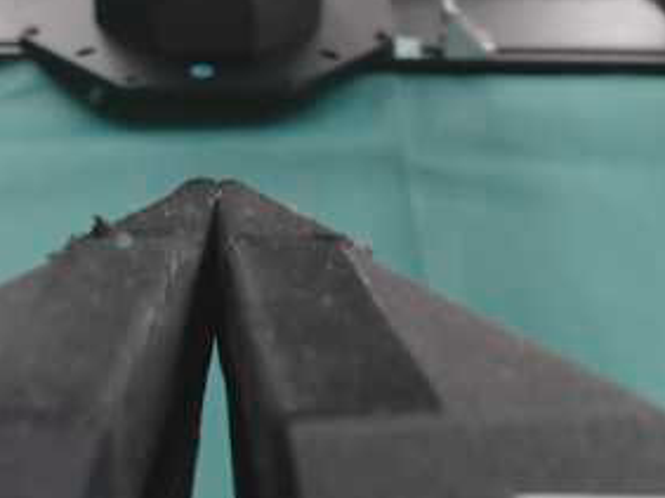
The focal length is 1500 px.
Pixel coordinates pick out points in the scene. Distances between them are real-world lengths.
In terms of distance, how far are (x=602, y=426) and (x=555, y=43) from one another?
2.389ft

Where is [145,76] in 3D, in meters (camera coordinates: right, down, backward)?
(-0.086, -0.079, -0.681)

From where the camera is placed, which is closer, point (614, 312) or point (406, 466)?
point (406, 466)

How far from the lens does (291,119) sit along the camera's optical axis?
2.268 feet

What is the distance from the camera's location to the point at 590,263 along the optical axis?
0.625 meters

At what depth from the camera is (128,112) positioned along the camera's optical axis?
676mm

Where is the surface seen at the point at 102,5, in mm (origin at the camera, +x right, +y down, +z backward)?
(-109, -116, -707)

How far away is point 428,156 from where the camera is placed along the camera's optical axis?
2.220 ft

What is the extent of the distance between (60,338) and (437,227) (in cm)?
56.0

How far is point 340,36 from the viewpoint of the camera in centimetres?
73.1

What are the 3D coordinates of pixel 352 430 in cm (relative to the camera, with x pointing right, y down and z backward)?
(0.1, 0.7, -6.2)

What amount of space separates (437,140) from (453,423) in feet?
2.057

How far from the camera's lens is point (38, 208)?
24.46 inches

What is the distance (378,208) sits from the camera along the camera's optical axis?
0.639 metres

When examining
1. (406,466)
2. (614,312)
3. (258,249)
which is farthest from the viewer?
(614,312)

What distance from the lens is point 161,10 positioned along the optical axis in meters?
0.684

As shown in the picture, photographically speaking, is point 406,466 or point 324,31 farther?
point 324,31

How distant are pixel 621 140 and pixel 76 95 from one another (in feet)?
0.826

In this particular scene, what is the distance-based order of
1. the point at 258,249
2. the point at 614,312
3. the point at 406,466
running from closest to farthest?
the point at 406,466 → the point at 258,249 → the point at 614,312

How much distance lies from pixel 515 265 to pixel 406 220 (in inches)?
1.94

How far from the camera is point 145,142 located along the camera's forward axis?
0.669m

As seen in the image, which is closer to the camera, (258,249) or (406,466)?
(406,466)

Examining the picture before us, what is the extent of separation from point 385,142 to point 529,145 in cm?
6.6
